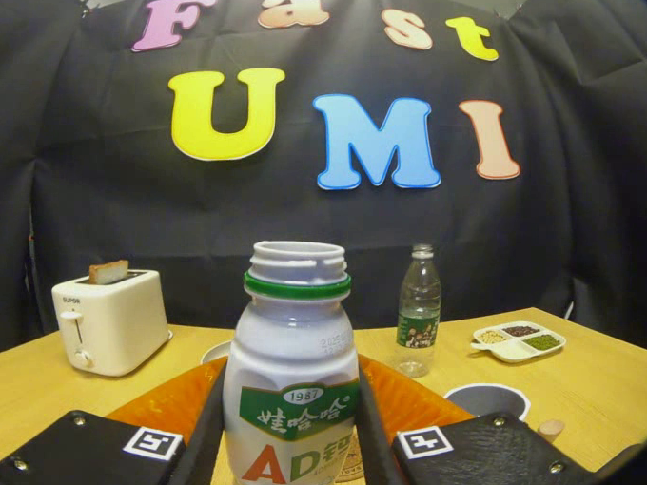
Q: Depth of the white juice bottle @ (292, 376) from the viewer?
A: Roughly 3.8 inches.
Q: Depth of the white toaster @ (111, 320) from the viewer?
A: Roughly 13.3 inches.
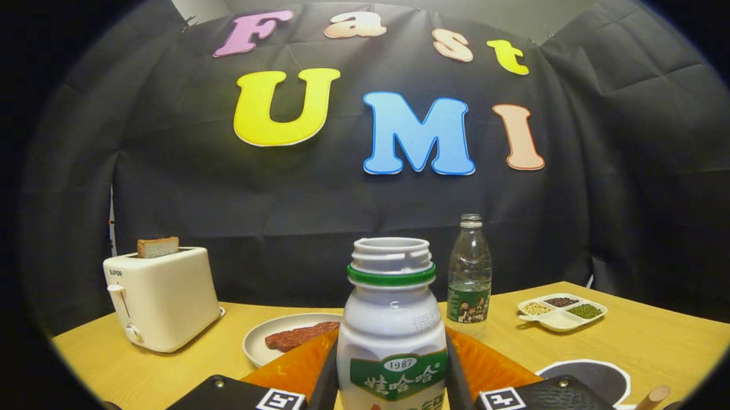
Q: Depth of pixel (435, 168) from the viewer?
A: Roughly 29.5 inches.
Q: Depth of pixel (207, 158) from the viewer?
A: Roughly 25.1 inches.
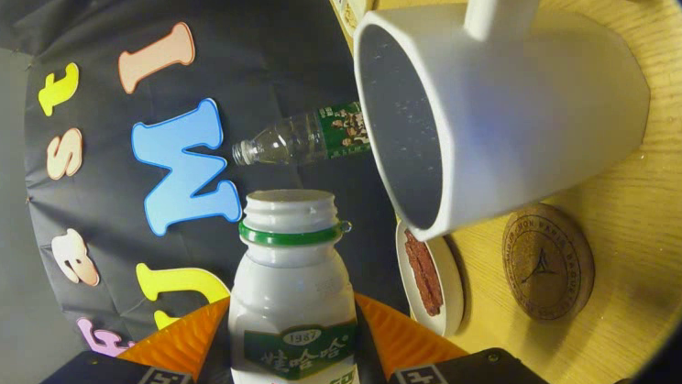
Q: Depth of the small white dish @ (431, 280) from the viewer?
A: Roughly 12.4 inches.
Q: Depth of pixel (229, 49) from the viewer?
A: Roughly 29.2 inches.
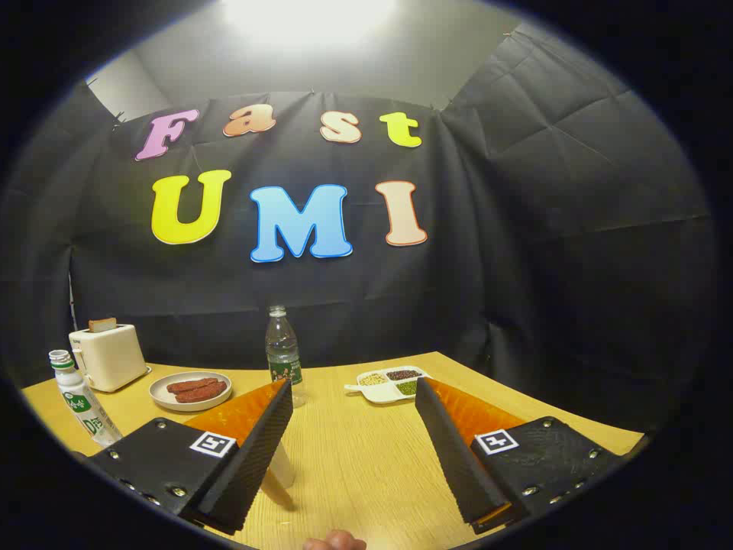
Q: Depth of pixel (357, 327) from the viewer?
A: Roughly 34.9 inches.
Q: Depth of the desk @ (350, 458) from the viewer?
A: Roughly 9.3 inches.
